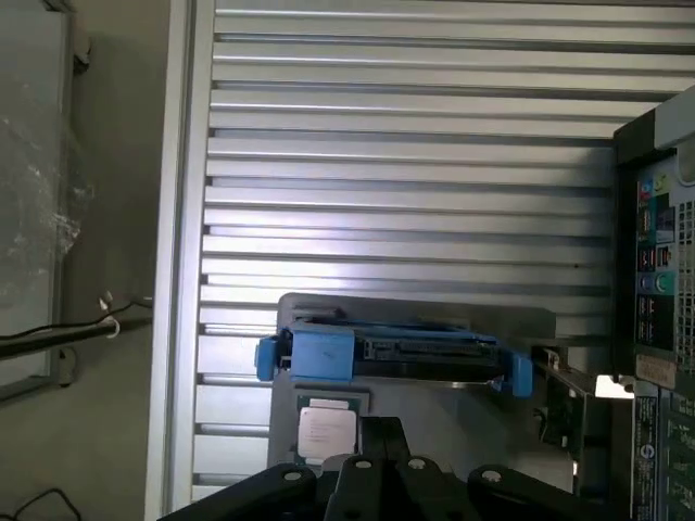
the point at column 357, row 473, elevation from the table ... 9 inches.
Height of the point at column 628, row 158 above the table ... 1 inch.
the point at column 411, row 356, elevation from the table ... 6 inches.
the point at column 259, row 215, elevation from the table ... 0 inches.
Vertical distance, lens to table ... 13 inches.
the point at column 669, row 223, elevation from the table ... 2 inches.
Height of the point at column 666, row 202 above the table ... 2 inches.
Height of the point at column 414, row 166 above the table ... 0 inches.
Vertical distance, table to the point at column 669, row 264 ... 2 inches.
